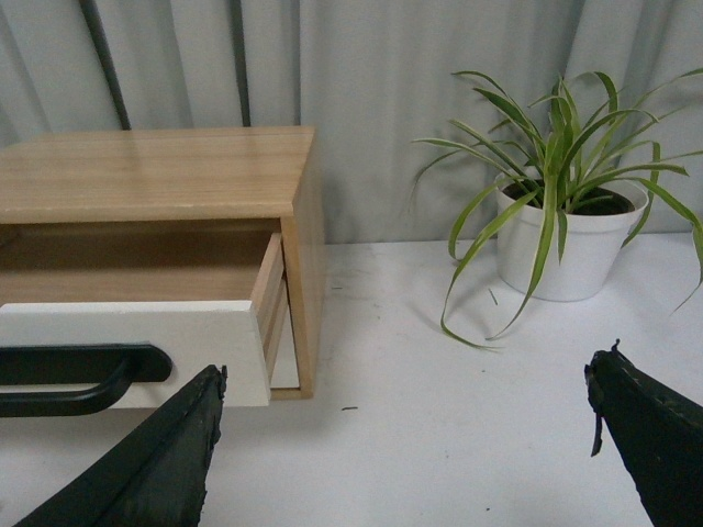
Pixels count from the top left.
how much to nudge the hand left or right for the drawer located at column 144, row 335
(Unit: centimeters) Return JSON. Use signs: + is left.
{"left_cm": 12.2}
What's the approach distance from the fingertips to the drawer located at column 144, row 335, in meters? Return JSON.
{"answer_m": 0.112}
